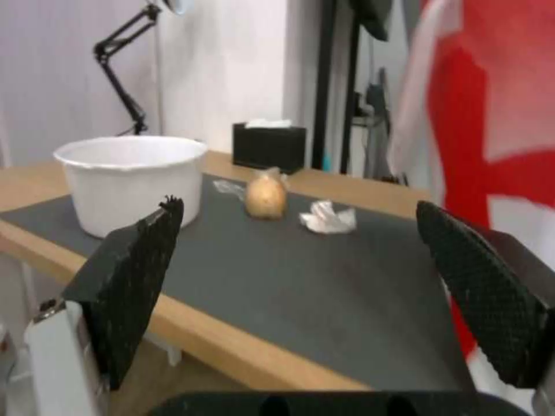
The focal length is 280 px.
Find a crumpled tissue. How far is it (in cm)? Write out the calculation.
Position in the image: (328, 218)
Edge pixels: (299, 217), (355, 217)
Apparent size = 355 - 299 = 56 px
True size ~ 10.5 cm
Depth = focal length * true size / apparent size = 280 * 10.5 / 56 = 52.5 cm
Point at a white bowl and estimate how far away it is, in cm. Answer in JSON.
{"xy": [130, 174], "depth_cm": 38.0}
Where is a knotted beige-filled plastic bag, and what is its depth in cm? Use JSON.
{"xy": [265, 195], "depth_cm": 51.7}
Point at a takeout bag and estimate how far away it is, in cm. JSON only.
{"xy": [497, 116], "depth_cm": 20.1}
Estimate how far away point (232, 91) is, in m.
1.008
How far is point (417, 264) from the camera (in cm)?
41.2
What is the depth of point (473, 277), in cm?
9.0
